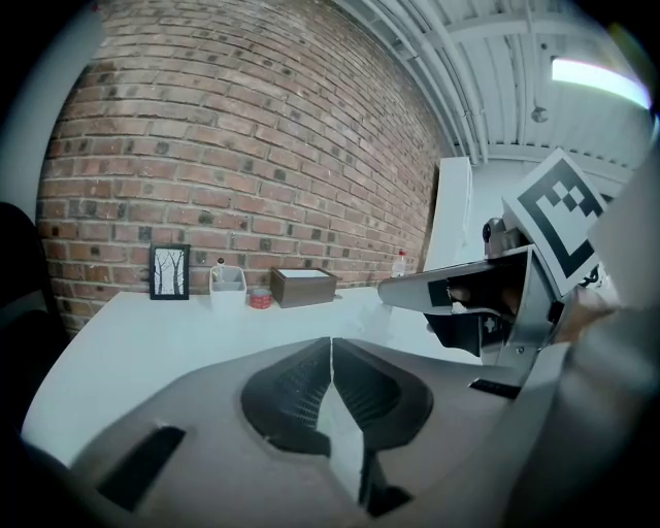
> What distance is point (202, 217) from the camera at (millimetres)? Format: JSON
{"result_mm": 351}
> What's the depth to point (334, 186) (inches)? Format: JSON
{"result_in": 23.2}
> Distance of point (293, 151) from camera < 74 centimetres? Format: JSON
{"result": true}
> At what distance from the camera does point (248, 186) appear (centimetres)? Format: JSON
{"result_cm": 40.5}
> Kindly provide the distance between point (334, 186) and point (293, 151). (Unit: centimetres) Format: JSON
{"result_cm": 20.8}
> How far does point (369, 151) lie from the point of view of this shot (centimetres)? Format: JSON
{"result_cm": 65.1}
